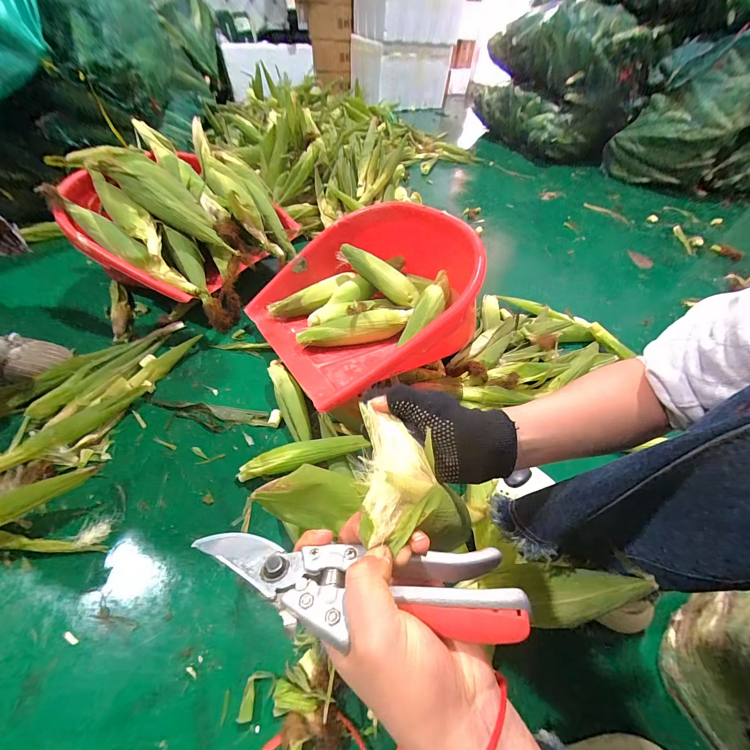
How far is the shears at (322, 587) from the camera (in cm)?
18.1
